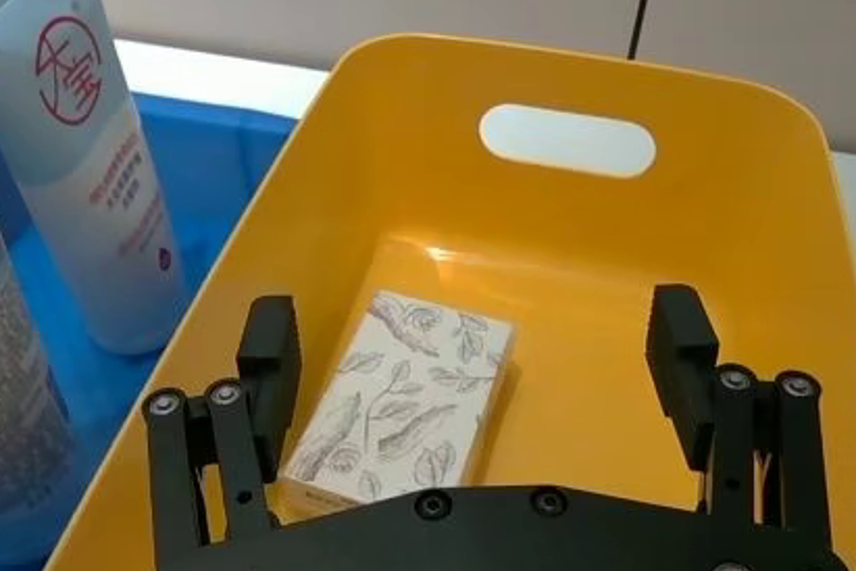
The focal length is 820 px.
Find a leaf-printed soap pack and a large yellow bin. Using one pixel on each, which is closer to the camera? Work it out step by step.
Leaf-printed soap pack: pixel (400, 419), depth: about 31.5 cm
Large yellow bin: pixel (386, 194), depth: about 39.9 cm
Depths: 31.5 < 39.9
Closer to the camera: leaf-printed soap pack
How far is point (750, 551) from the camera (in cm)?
11.1
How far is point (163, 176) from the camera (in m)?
0.43
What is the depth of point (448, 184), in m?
0.40
